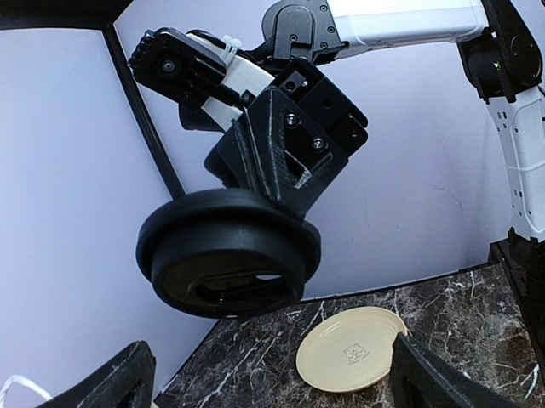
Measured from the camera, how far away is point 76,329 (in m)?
0.47

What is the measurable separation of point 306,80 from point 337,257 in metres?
0.57

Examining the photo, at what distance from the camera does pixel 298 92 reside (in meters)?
0.17

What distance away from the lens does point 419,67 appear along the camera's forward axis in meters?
0.47

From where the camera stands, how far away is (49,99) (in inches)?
20.69

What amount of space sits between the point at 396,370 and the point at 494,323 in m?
0.42

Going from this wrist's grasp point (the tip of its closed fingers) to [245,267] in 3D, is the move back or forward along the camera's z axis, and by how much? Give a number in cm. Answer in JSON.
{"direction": "forward", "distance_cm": 1.9}

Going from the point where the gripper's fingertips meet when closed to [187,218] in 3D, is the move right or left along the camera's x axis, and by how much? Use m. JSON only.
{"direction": "left", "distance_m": 0.031}

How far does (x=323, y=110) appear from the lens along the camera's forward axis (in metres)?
0.17

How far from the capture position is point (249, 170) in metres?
0.14

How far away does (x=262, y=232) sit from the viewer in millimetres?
109

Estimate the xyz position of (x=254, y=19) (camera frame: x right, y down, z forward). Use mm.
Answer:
(-24, -401, 544)

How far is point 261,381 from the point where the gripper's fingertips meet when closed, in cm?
47.8

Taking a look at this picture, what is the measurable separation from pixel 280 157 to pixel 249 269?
5.1 cm

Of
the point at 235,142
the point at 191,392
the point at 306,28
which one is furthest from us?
the point at 191,392

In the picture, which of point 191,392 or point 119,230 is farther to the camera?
point 119,230

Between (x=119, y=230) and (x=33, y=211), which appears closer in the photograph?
(x=33, y=211)

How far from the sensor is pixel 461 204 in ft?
1.71

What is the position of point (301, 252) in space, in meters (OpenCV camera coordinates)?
(0.015, 0.020, 0.122)

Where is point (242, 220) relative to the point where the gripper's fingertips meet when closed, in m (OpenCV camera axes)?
(-0.011, -0.048, 0.015)

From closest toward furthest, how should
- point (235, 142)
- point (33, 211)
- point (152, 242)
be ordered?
1. point (152, 242)
2. point (235, 142)
3. point (33, 211)

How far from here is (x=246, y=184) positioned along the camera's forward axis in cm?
13.4

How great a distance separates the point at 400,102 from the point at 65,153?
0.72 meters

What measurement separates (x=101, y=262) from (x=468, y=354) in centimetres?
71.3

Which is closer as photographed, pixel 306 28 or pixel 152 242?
pixel 152 242

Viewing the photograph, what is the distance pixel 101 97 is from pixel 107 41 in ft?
0.66

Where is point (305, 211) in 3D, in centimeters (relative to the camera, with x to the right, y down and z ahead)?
(1.7, 0.2, 12.0)
